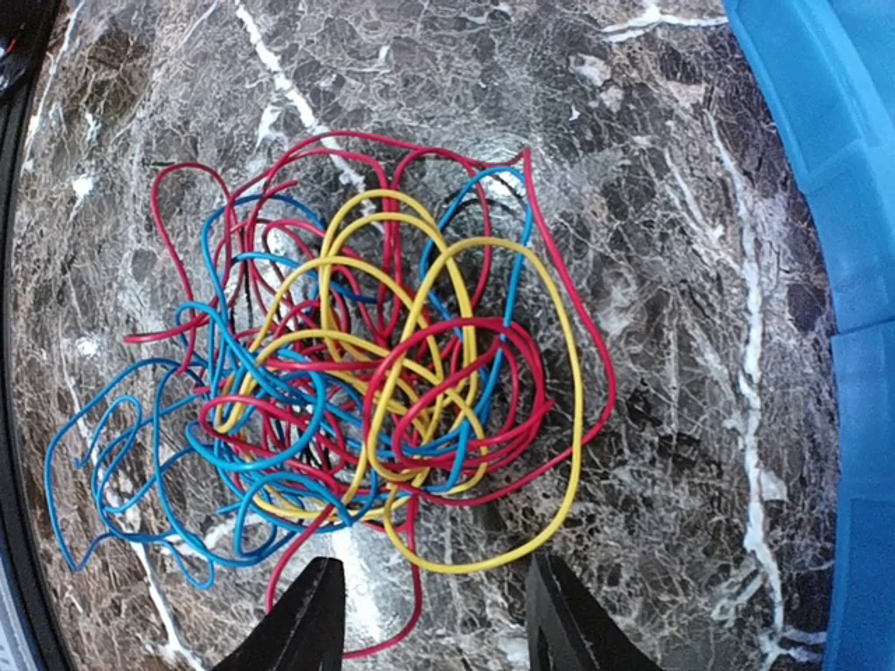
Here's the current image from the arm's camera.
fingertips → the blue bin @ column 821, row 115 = 149 mm
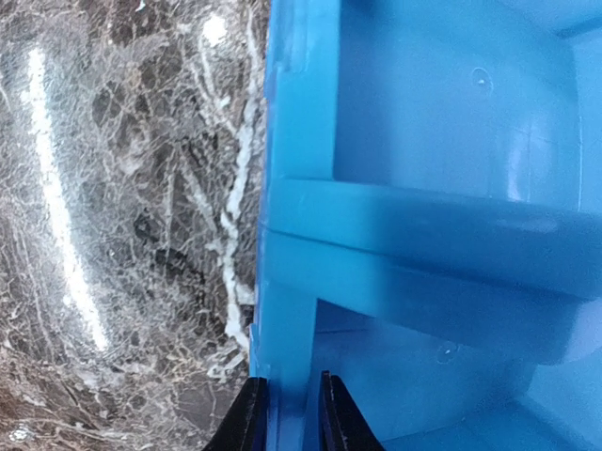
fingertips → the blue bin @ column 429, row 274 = 63 mm
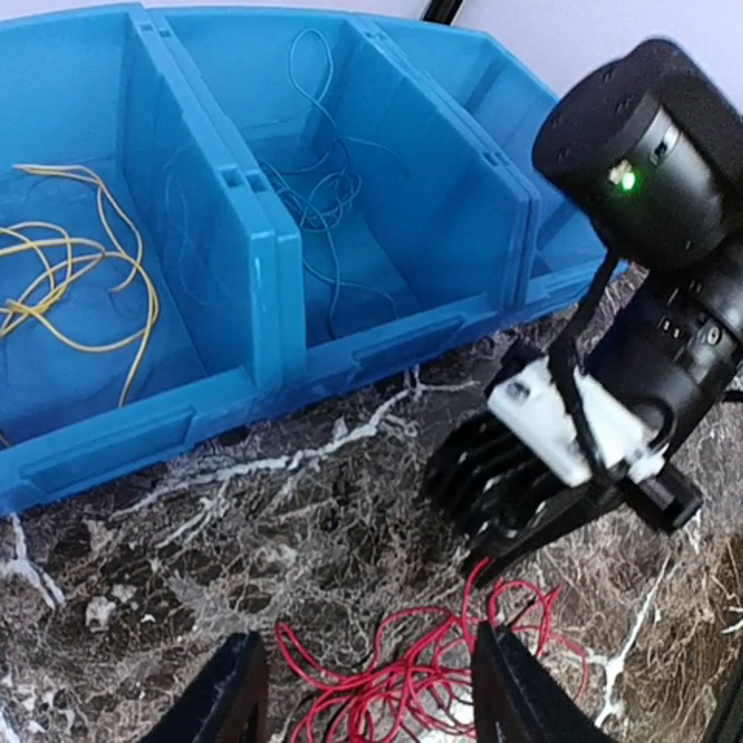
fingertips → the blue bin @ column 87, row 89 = 325 mm
